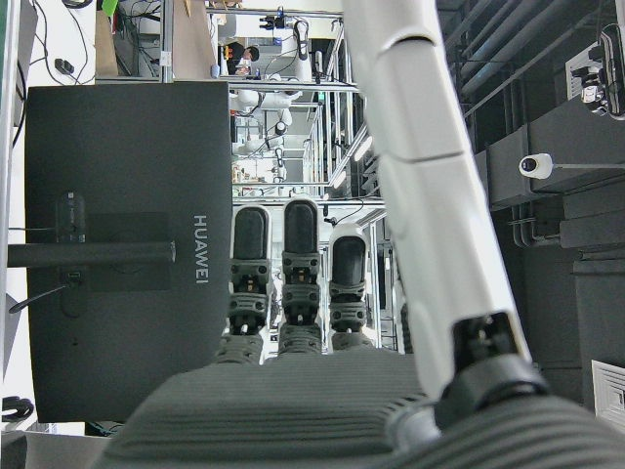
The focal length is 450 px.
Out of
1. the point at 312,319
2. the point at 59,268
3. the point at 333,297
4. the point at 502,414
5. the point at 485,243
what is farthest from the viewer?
the point at 59,268

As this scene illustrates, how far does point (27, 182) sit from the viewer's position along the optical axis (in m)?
0.699

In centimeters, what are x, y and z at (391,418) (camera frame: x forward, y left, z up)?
(11.5, -2.0, -4.6)

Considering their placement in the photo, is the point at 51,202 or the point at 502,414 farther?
the point at 51,202

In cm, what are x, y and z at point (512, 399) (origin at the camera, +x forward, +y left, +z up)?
(8.0, -3.5, -2.9)

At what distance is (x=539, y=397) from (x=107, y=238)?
0.718 metres

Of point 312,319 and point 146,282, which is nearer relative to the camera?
point 312,319

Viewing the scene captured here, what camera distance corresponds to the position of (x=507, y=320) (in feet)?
0.301

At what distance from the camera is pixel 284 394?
0.409 feet

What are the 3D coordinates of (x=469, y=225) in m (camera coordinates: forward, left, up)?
(0.096, -0.033, 0.003)

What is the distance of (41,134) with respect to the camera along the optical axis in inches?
27.66

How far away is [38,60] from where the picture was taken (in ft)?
3.041

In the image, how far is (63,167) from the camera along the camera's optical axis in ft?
2.301

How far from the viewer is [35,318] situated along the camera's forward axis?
699 mm

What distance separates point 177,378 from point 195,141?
0.624 metres

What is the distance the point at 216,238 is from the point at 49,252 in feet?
0.750

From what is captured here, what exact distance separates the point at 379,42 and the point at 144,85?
69.4 cm

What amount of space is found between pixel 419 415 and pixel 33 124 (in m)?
0.779

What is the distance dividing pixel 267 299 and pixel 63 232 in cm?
61.9

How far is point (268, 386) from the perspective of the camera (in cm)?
12.9

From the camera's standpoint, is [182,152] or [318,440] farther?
[182,152]

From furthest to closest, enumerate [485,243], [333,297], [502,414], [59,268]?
1. [59,268]
2. [333,297]
3. [485,243]
4. [502,414]

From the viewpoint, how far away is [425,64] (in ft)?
0.358
